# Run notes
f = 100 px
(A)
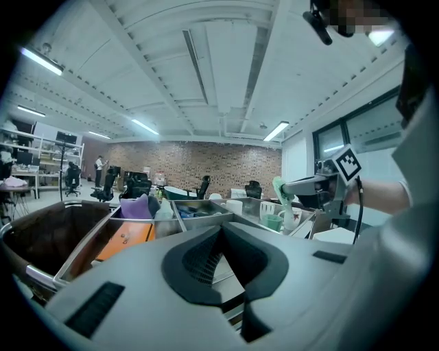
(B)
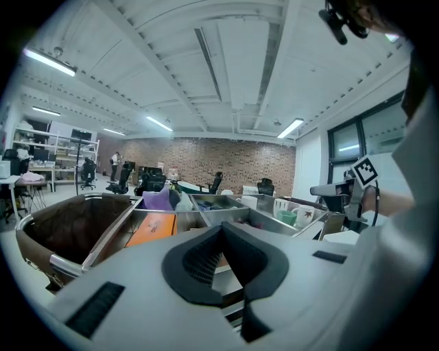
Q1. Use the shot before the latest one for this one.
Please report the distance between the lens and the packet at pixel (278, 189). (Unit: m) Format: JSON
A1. {"result_m": 0.23}

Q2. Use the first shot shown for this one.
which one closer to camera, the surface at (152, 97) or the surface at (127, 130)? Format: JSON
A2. {"result": "surface at (152, 97)"}

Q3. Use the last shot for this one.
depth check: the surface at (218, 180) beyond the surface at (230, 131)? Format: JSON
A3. {"result": false}

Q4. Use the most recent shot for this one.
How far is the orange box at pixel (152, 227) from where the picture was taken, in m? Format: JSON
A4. {"result_m": 0.18}

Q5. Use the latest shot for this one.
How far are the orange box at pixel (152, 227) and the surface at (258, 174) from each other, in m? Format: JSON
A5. {"result_m": 3.65}

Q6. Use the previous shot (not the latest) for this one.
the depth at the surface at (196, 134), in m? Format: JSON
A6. {"result_m": 3.66}

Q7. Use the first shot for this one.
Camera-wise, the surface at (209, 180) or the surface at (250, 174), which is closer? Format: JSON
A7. {"result": "surface at (209, 180)"}

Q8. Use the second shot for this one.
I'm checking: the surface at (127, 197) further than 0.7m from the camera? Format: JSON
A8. {"result": false}

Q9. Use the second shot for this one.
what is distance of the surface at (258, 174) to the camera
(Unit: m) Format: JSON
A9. {"result_m": 3.51}

